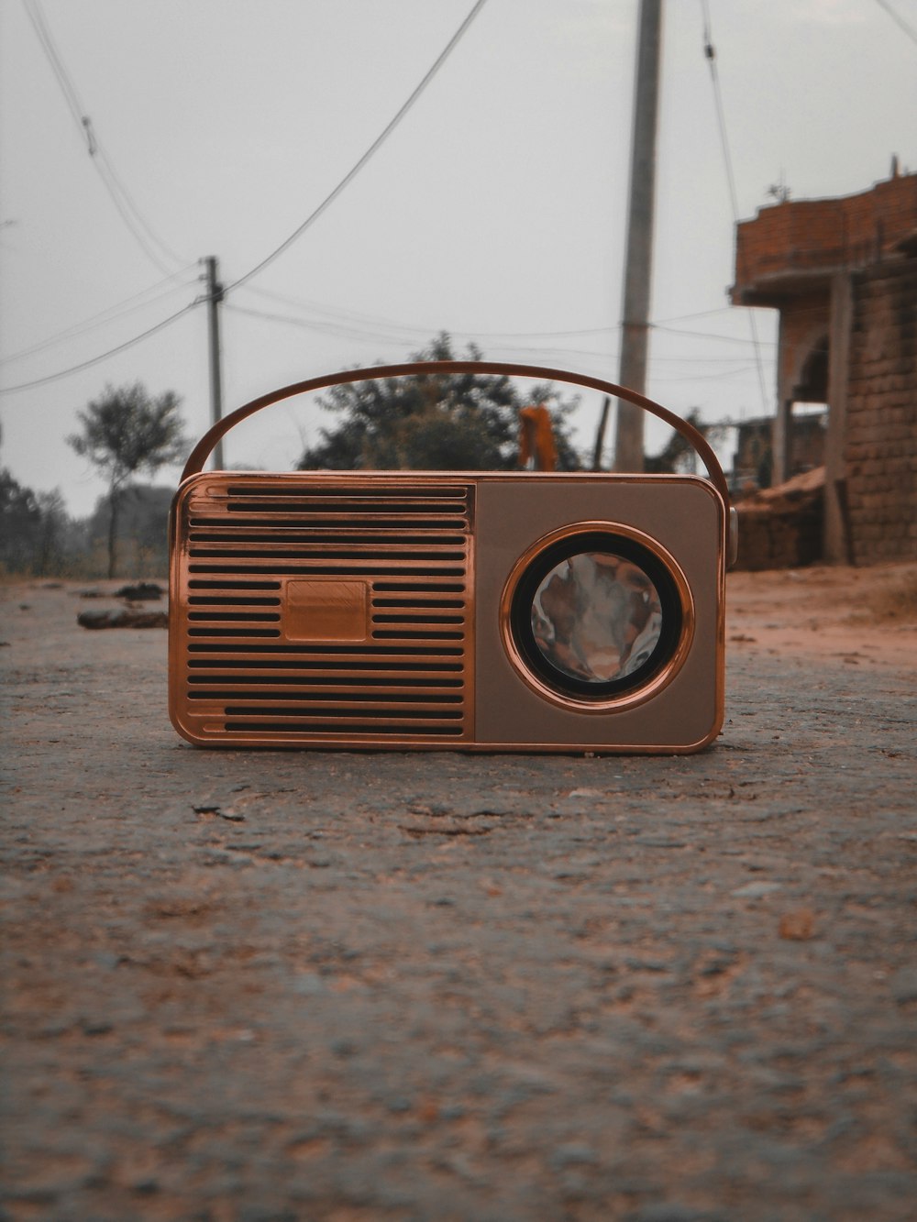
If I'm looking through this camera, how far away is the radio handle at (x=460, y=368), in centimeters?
70 centimeters
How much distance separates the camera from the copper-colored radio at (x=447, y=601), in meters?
0.64 meters
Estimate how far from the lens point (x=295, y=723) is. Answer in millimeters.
649 millimeters
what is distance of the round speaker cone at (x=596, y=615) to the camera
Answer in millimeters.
644 millimeters
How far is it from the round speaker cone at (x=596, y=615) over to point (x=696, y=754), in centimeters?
7 centimeters
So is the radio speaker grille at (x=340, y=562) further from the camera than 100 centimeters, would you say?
no
